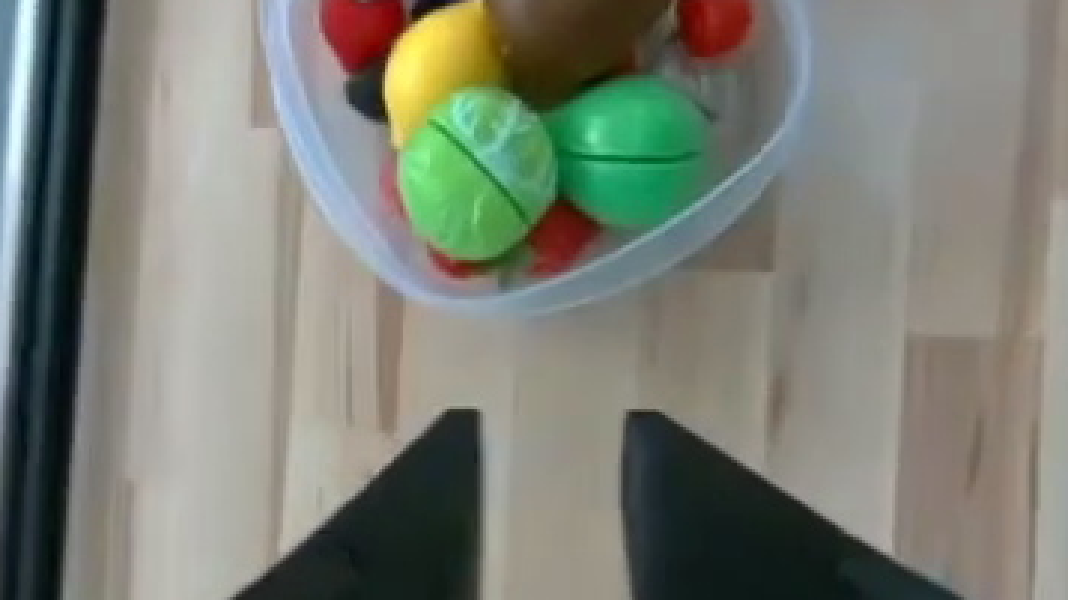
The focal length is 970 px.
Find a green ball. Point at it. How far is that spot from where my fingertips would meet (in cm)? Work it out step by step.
Where the fingertips would meet: at (571, 464), depth ~ 11.0 cm
Green ball: at (478, 183), depth ~ 29.6 cm
Forward = object depth - fingertip depth = 29.6 - 11.0 = 18.6 cm
Right of the fingertips ~ -1.1 cm
Down from the fingertips ~ -5.3 cm
Distance = sqrt(forward**2 + right**2 + down**2) = sqrt(18.6**2 + (-1.1)**2 + (-5.3)**2) = 19.4 cm
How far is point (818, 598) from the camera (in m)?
0.065
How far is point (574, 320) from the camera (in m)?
0.358
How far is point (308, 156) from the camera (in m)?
0.384
